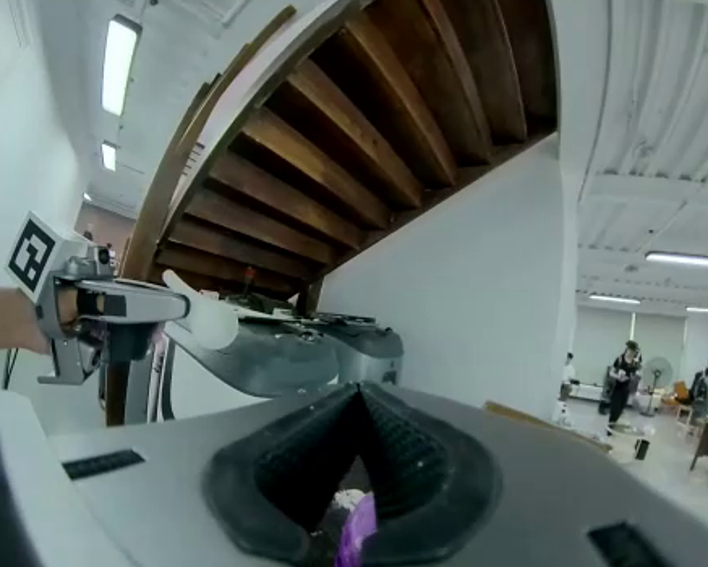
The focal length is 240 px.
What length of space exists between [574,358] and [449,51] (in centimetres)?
680.4

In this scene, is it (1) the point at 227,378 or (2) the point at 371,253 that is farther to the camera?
(2) the point at 371,253

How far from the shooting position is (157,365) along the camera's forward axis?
0.567 m

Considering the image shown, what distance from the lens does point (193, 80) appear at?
1394 mm

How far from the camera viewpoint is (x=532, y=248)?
1.225 meters

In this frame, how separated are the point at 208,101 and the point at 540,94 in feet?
6.128

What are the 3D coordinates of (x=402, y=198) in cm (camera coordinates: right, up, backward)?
(31.8, 55.5, -151.7)

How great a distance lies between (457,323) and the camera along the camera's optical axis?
1407 millimetres

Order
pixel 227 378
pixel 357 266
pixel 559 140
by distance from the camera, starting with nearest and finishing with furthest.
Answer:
pixel 227 378, pixel 559 140, pixel 357 266

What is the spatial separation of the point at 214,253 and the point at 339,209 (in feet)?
2.867

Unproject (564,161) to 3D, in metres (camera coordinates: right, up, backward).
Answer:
(1.396, 0.785, -1.186)

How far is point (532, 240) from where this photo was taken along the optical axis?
1.227 m

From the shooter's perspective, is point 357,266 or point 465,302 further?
point 357,266

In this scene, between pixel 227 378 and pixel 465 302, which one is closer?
pixel 227 378

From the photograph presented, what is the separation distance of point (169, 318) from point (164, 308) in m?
0.010

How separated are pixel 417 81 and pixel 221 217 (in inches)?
48.67

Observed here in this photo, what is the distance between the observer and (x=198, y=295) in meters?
0.222

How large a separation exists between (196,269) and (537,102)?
8.122ft

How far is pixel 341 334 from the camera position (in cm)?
119.3

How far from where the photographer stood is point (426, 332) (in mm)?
1501

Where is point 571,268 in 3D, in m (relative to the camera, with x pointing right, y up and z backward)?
(1.473, 0.079, -1.326)

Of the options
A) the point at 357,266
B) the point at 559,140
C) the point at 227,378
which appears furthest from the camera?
the point at 357,266

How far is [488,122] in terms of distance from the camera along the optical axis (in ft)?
3.824
